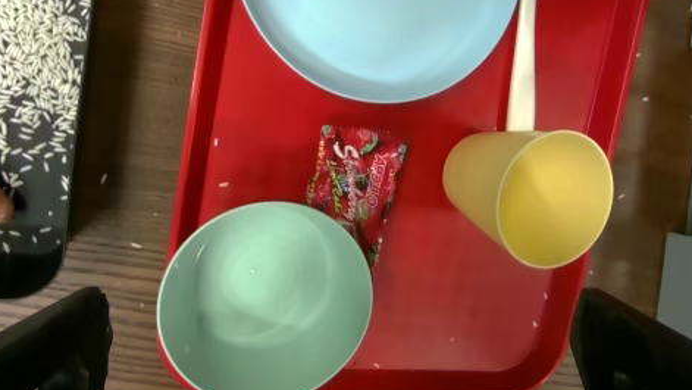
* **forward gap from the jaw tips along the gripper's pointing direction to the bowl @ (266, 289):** 165 mm
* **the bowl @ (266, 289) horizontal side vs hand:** left
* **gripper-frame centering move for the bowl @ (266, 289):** 50 mm left / 147 mm down
